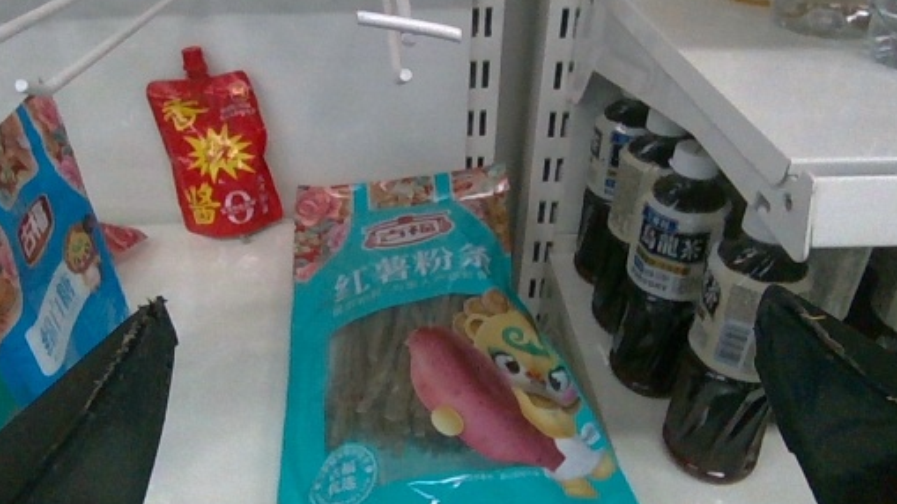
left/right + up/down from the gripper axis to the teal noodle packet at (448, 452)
23 millimeters right; 273 millimeters down

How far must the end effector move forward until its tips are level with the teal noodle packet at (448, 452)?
around 192 millimeters

